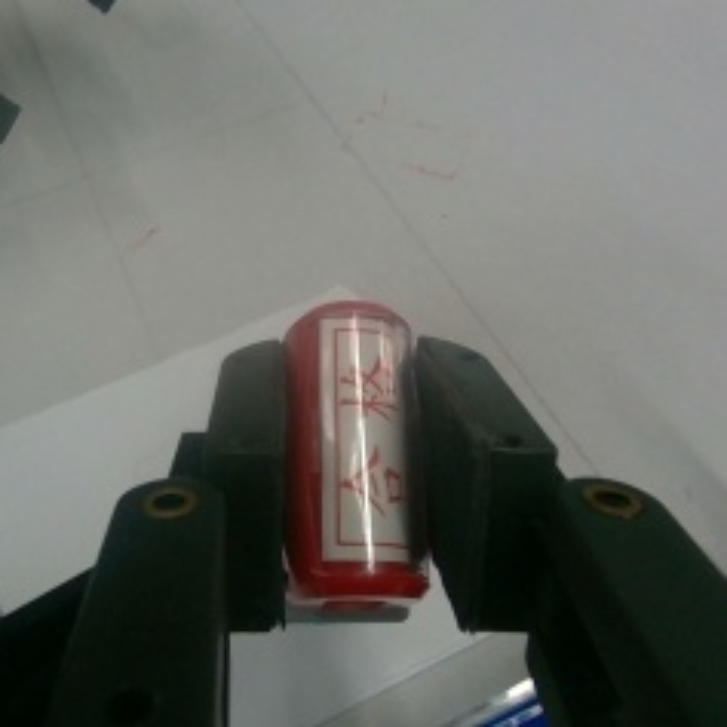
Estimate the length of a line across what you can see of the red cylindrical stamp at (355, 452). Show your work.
True size ≈ 4.2 cm
Opposite edges: (355, 302), (355, 608)
Size in pixels = 608 − 302 = 306 px
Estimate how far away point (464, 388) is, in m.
0.09
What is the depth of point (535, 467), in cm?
7.2
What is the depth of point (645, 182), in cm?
22.4
